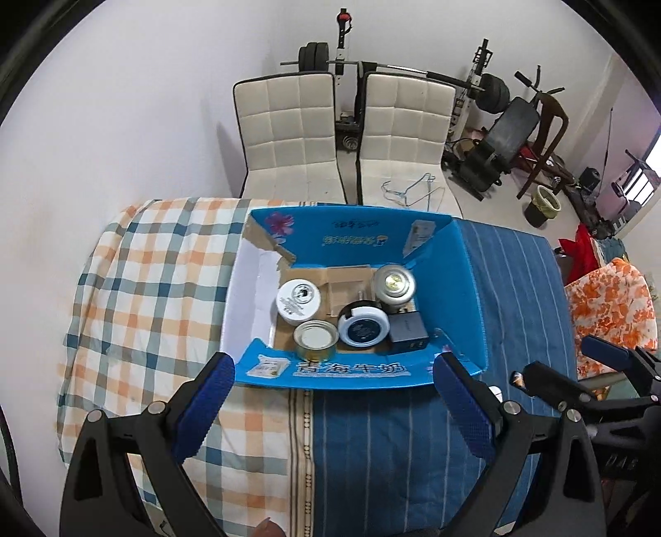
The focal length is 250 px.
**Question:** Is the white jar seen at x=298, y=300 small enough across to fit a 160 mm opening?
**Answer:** yep

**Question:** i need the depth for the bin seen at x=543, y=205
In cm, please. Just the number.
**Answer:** 126.8

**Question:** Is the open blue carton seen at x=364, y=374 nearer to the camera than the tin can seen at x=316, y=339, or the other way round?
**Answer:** open blue carton

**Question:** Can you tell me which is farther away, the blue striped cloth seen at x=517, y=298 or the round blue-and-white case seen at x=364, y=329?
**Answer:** blue striped cloth

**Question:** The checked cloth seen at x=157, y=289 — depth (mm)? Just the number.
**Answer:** 427

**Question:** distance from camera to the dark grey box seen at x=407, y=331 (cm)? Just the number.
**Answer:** 36.1

